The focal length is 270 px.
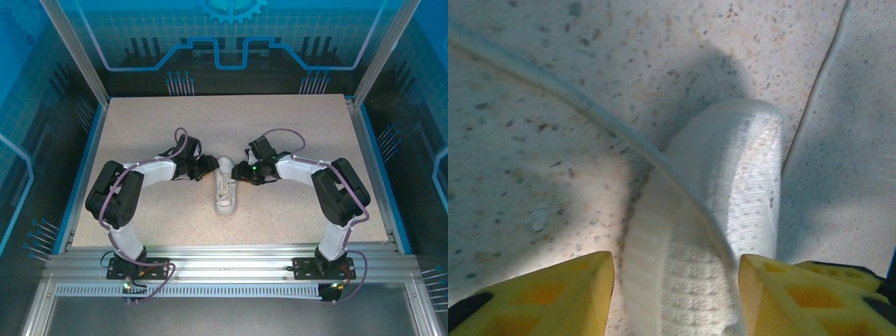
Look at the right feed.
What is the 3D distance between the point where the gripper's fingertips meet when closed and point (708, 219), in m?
0.02

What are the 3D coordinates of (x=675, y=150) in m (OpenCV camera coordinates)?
(0.002, -0.007, 0.108)

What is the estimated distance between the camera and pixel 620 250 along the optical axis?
0.391 ft

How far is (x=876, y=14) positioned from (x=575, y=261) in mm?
296

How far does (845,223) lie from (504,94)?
340 mm

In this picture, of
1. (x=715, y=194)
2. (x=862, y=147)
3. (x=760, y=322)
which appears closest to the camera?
(x=760, y=322)

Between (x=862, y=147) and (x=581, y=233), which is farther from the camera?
(x=862, y=147)

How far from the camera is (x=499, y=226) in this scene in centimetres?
8.7

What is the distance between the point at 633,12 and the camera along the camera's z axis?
0.325 ft

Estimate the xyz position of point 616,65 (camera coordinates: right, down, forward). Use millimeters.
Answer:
(-20, -37, 100)

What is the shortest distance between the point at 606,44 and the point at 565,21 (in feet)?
0.05

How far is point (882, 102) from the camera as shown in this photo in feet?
0.95

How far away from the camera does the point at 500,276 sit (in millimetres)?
91

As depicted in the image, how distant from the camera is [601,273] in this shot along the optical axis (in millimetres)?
81

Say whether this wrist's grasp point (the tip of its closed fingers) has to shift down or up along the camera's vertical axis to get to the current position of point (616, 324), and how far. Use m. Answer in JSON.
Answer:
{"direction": "down", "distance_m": 0.039}

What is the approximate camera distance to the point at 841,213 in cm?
28.7

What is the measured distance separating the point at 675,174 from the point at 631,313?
0.07 meters

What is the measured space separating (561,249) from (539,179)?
29 millimetres

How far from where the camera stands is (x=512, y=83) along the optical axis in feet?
0.27

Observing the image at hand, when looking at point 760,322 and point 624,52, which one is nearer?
point 760,322

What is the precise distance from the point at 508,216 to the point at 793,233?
207mm

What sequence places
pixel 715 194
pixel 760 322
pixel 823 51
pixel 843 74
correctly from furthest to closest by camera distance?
1. pixel 843 74
2. pixel 823 51
3. pixel 715 194
4. pixel 760 322

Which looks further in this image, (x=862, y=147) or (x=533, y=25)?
(x=862, y=147)

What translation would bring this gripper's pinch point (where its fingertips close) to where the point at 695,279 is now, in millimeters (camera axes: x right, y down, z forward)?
(7, 7, 8)

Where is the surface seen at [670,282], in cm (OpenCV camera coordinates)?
(0.0, 4.4, 10.3)

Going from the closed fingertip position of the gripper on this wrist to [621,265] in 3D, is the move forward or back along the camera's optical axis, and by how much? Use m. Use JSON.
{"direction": "forward", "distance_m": 0.025}

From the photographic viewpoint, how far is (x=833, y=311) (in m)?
0.06
